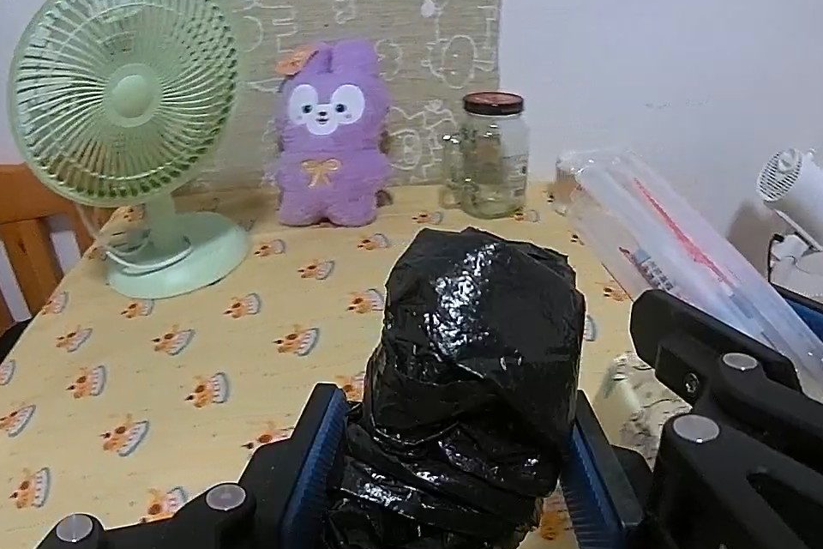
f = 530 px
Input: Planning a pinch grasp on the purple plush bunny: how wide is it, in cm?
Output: 12.0
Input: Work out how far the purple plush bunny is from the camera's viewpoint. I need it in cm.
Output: 57.7
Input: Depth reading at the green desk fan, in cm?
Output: 34.0
